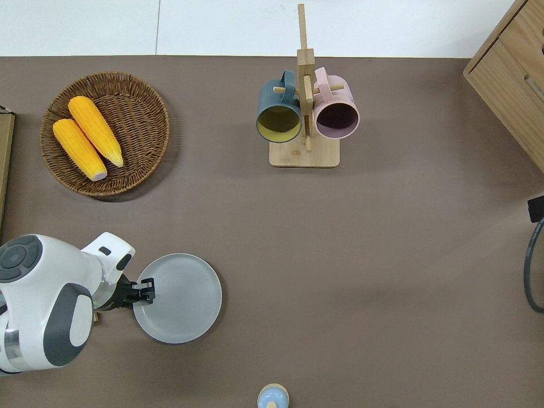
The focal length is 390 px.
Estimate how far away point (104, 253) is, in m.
0.656
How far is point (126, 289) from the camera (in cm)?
70.9
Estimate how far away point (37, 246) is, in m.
0.515
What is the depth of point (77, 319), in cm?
53.7
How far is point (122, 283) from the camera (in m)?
0.698
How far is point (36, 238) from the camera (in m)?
0.525
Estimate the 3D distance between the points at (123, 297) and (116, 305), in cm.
1.6
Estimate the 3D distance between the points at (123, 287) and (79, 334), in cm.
16.2
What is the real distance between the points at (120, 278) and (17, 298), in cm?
20.4
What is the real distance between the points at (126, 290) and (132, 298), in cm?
5.3
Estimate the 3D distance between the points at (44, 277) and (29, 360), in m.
0.105
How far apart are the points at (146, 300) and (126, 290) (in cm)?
10.3
